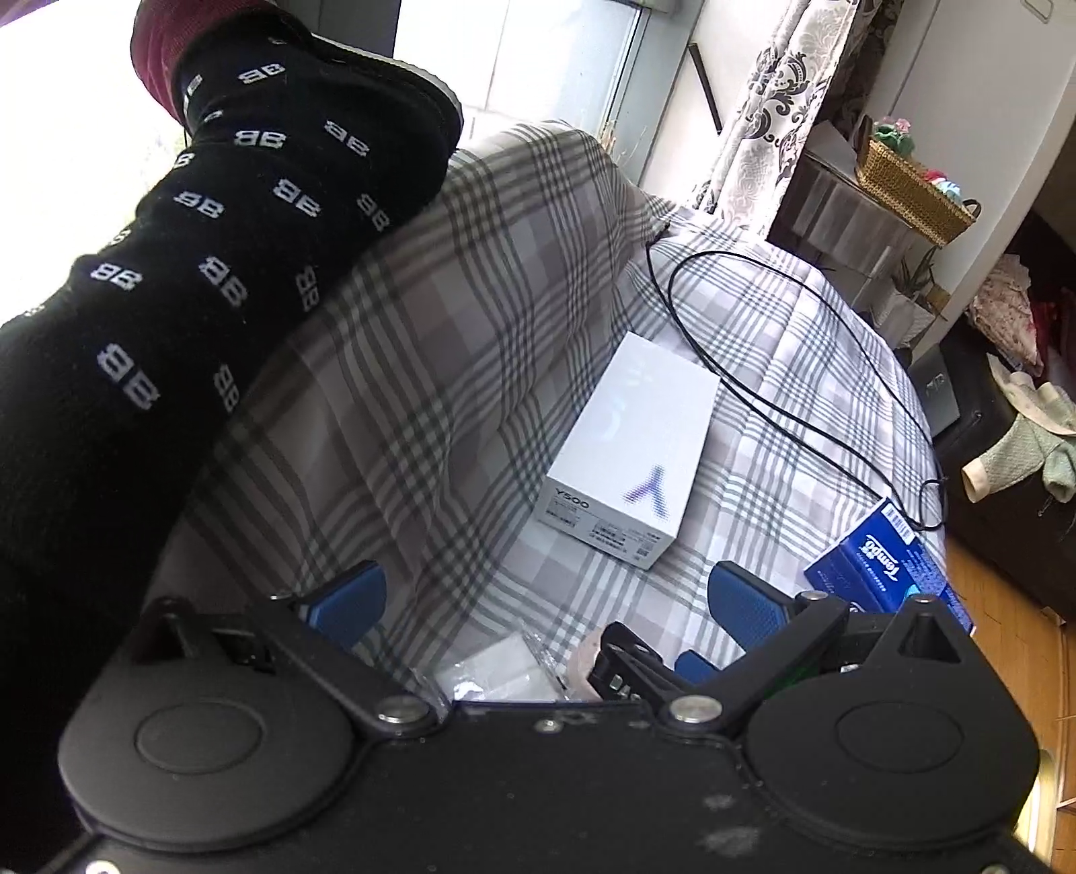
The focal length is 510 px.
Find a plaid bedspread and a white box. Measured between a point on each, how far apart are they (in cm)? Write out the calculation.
Plaid bedspread: pixel (401, 435), depth ≈ 23.3 cm
White box: pixel (622, 474), depth ≈ 33.0 cm
Gap across the image ≈ 12.1 cm
Depth gap = 33.0 - 23.3 = 9.7 cm
Straight-line distance = √(gap across the image² + depth gap²) = √(12.1² + 9.7²) = 15.5 cm
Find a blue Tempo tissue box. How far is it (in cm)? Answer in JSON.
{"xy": [883, 563], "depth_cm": 32.2}
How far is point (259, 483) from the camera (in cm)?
16.4
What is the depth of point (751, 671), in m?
0.067
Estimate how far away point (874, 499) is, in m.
0.437
